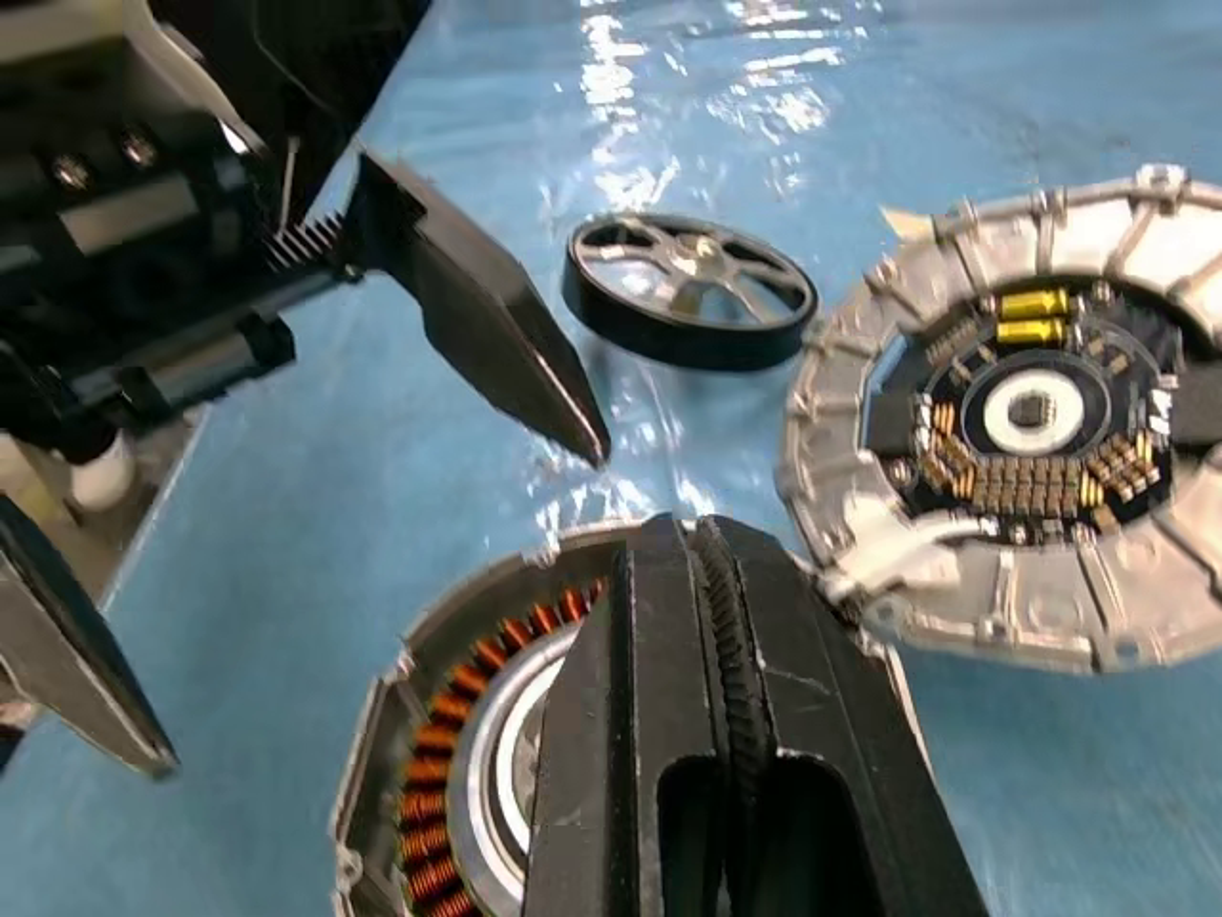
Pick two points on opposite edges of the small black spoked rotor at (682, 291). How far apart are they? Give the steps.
Real size ≈ 7.7 cm
Edges: (565, 262), (806, 322)
Size in pixels = √((806 − 565)² + (322 − 262)²) = 248 px
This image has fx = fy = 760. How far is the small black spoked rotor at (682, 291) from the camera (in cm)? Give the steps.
Depth = focal length × real size / size in pixels = 760 × 7.7 / 248 = 23.6 cm
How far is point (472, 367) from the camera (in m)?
0.147
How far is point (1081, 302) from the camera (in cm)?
13.1
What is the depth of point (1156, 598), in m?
0.105
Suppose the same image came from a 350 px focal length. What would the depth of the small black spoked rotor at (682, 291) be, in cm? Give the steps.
Depth = focal length × real size / size in pixels = 350 × 7.7 / 248 = 10.9 cm
